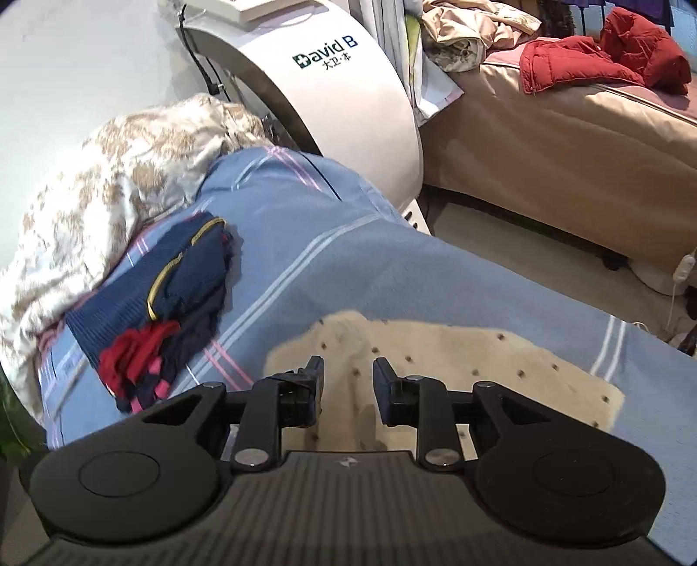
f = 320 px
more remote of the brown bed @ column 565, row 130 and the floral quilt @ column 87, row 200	The brown bed
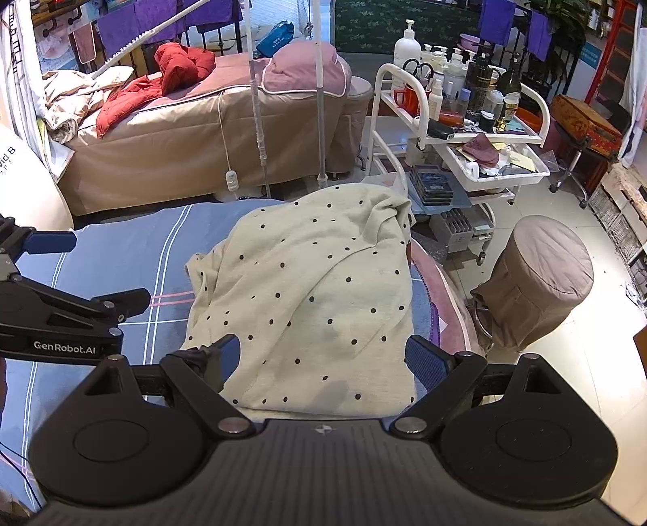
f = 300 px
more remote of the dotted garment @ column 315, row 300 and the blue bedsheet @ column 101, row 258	The blue bedsheet
